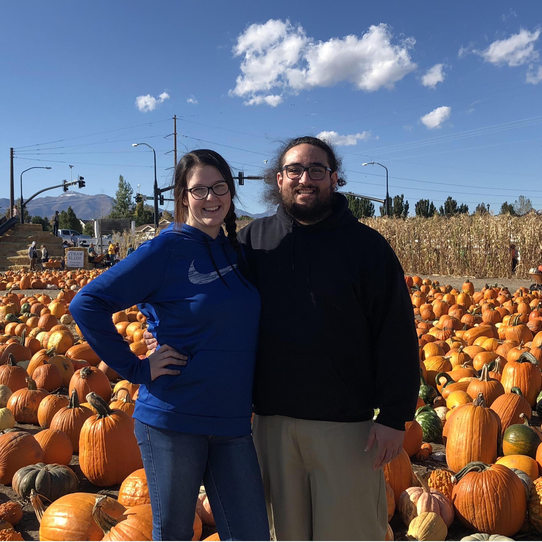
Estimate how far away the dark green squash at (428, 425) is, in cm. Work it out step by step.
Edge pixels: (423, 406), (436, 441)
True size ≈ 30.0 cm
Size in pixels = √((436 − 423)² + (441 − 406)²) = 37 px
Focal length ≈ 500 px
Distance from the camera = focal length × true size / size in pixels = 500 × 30.0 / 37 = 405.4 cm
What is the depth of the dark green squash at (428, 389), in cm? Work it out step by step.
Edge pixels: (420, 368), (433, 406)
True size ≈ 36.9 cm
Size in pixels = √((433 − 420)² + (406 − 368)²) = 40 px
Distance from the camera = focal length × true size / size in pixels = 500 × 36.9 / 40 = 461.2 cm
